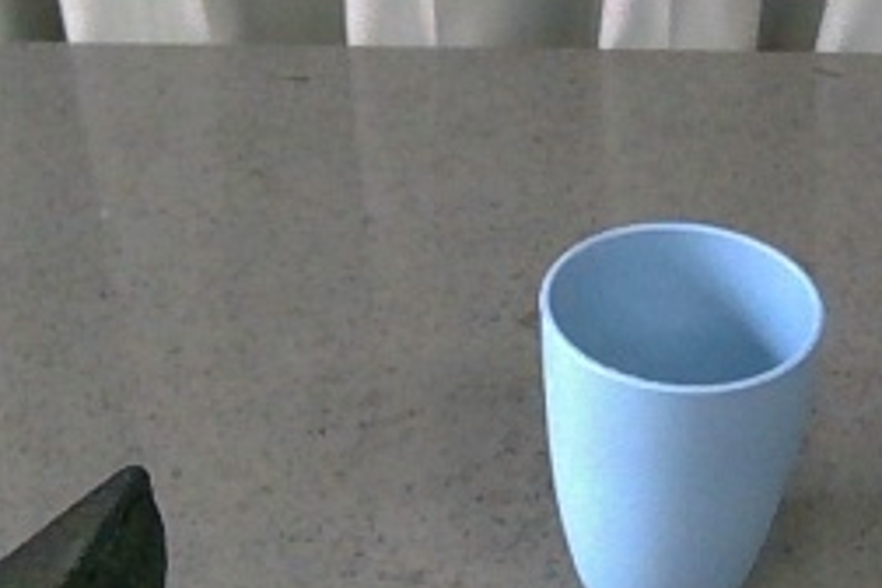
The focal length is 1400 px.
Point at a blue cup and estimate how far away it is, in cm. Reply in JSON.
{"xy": [680, 414], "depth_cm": 35.6}
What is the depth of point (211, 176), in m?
0.631
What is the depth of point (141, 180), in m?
0.626
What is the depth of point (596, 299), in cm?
41.1
